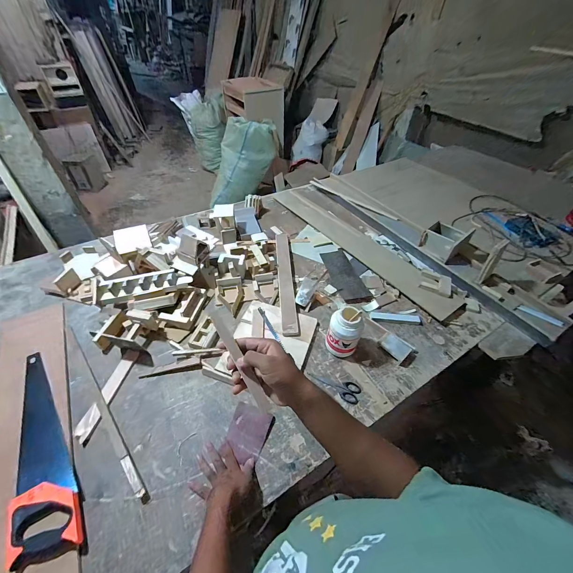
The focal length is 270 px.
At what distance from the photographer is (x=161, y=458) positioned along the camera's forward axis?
0.640m

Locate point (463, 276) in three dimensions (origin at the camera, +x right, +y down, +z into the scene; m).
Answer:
(0.704, -0.040, 1.059)

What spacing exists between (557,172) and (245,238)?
2073 mm

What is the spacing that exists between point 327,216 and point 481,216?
2.561ft

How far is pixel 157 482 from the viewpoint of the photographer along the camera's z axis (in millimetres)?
604

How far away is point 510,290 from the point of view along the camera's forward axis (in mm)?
1002

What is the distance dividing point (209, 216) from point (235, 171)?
1693mm

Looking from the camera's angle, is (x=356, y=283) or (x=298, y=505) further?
(x=298, y=505)

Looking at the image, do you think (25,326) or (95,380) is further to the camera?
(25,326)

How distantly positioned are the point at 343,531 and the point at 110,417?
643 mm

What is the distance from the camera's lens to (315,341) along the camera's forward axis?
0.869 meters

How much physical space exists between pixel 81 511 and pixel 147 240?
31.35 inches

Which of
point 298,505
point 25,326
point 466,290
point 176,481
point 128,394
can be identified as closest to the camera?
point 176,481

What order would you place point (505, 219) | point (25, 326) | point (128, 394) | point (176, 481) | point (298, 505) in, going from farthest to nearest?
point (505, 219)
point (298, 505)
point (25, 326)
point (128, 394)
point (176, 481)

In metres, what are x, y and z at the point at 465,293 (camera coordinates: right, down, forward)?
(0.680, 0.026, 1.013)

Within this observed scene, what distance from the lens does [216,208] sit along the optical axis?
1.185 m

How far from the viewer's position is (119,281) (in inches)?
34.69

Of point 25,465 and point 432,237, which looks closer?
point 25,465

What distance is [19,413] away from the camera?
2.270 ft

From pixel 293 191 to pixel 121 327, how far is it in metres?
1.157

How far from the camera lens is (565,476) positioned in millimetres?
1180

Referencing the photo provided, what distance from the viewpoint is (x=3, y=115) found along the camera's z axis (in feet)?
3.935

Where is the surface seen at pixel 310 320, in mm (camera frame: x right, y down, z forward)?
(79, 115, 891)
